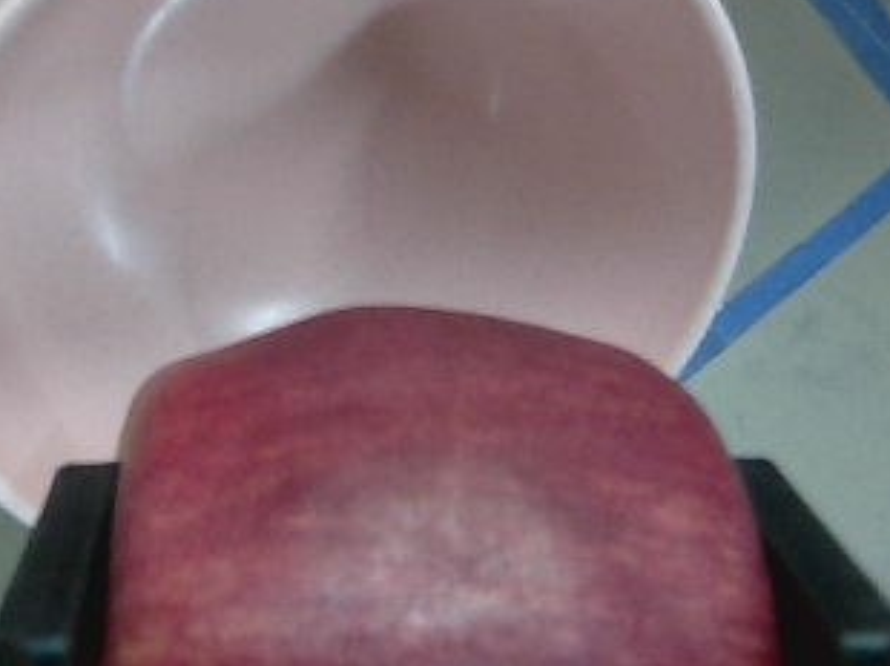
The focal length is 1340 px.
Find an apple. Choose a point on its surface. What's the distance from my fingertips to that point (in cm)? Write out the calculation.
Where the fingertips would meet: pixel (412, 530), depth: about 15.9 cm
Apple: pixel (443, 632), depth: about 11.4 cm
Ahead = object depth - fingertip depth = 11.4 - 15.9 = -4.5 cm
Right of the fingertips: about -0.1 cm
Down from the fingertips: about -0.2 cm
Total distance = sqrt(ahead^2 + right^2 + down^2) = sqrt((-4.5)^2 + (-0.1)^2 + (-0.2)^2) = 4.5 cm
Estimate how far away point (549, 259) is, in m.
0.24
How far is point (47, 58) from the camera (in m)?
0.22
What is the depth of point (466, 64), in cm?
23.2
